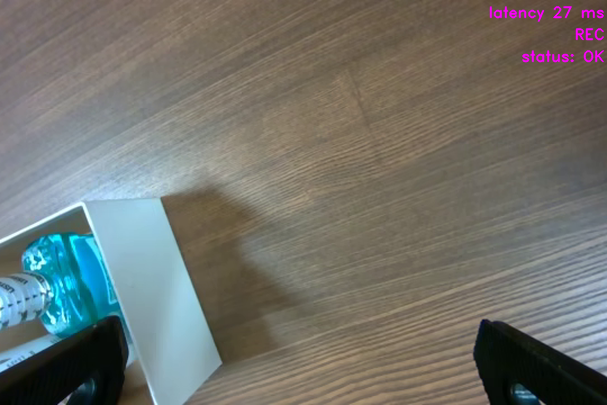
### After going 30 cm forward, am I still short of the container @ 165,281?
No

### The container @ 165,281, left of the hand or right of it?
left

